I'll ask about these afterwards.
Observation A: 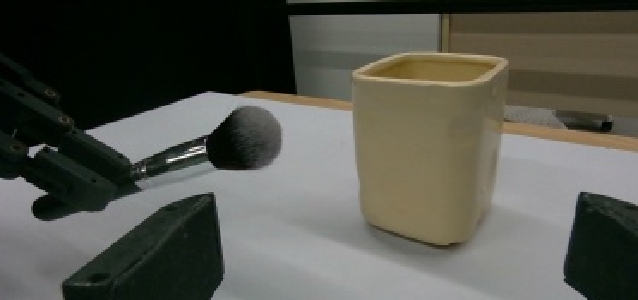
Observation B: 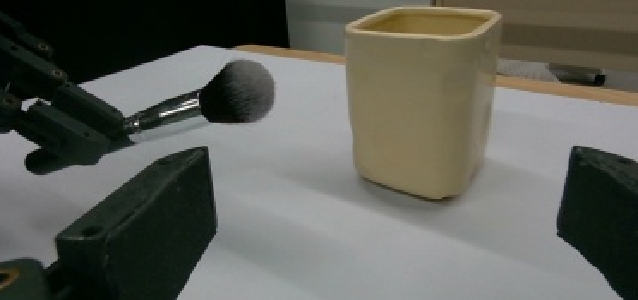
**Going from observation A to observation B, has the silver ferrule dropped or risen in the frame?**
Risen.

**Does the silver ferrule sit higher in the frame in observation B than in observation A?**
Yes.

